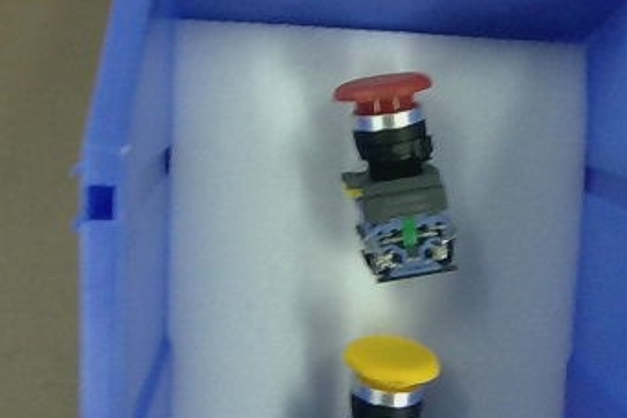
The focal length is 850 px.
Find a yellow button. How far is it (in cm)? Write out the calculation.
Position in the image: (391, 363)
Opposite edges: (347, 363), (439, 363)
Apparent size = 439 - 347 = 92 px
True size ≈ 3.7 cm
Distance from the camera = focal length * true size / apparent size = 850 * 3.7 / 92 = 34.2 cm
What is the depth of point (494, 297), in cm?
36.3
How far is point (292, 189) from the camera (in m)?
0.354
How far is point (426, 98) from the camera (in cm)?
35.3
